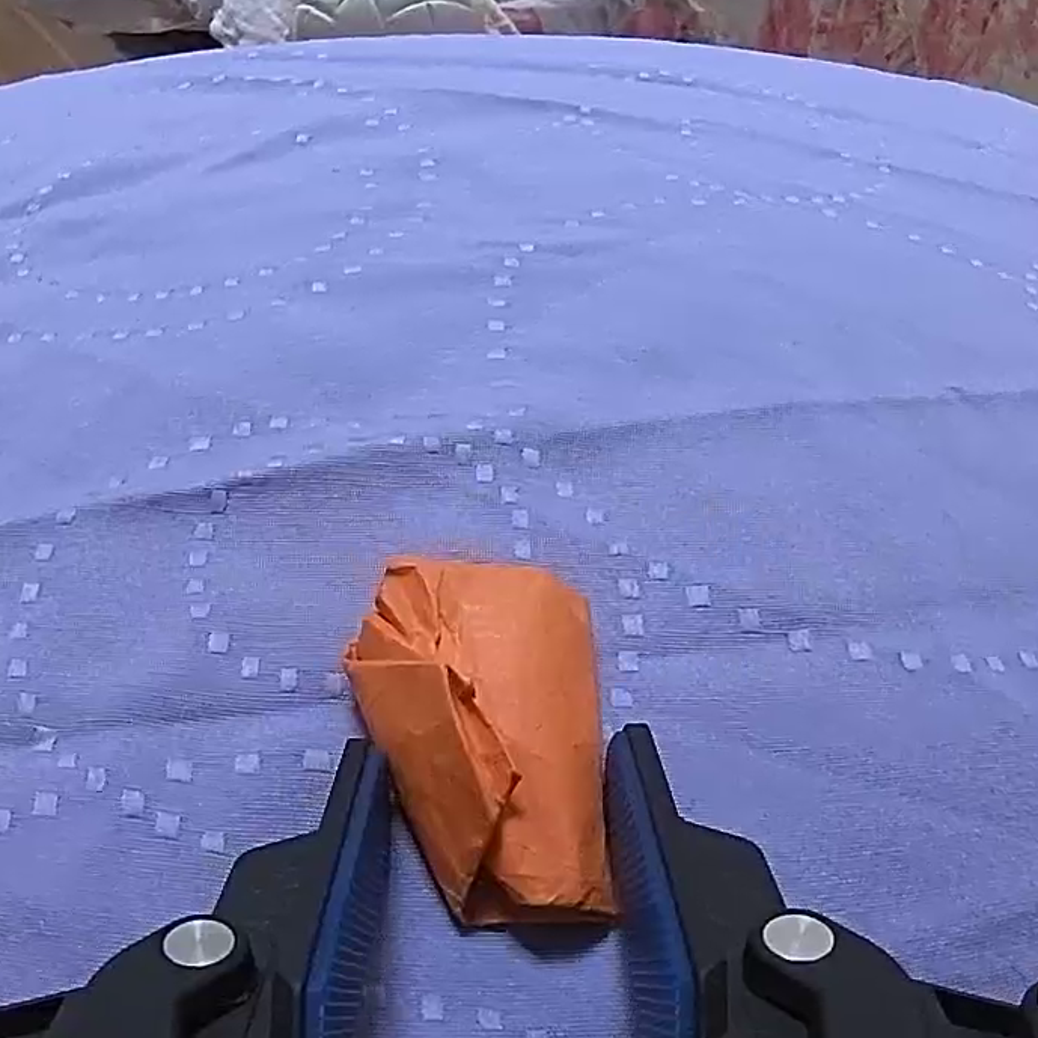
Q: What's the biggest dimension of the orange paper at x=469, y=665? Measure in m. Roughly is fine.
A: 0.05 meters
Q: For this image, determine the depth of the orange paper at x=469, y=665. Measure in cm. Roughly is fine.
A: 12 centimeters
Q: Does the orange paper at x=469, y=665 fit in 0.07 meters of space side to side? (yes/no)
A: yes
